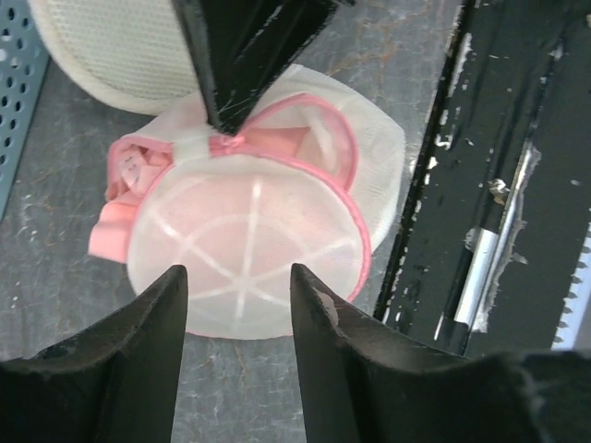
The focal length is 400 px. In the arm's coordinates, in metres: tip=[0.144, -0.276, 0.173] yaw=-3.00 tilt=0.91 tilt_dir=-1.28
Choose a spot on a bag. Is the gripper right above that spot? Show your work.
Bag: pixel (243, 205)
Where the gripper would land: (268, 254)
Error right in the picture ≈ -0.014 m
Error up in the picture ≈ 0.029 m
Picture right, in the arm's axes = (cos(yaw), sin(yaw)) = (cos(-3.00), sin(-3.00)) = (-0.990, -0.141)
Picture up, in the arm's axes = (-sin(yaw), cos(yaw)) = (0.141, -0.990)
Move = error right * picture right + error up * picture up = -0.014 * (-0.990, -0.141) + 0.029 * (0.141, -0.990) = (0.018, -0.027) m
Goal = tip + move = (0.144, -0.276) + (0.018, -0.027) = (0.162, -0.303) m
Distance to move = sqrt(0.018^2 + (-0.027)^2) = 0.032 m
Lined up (within 0.02 m)? 0.032 >= 0.02, so no
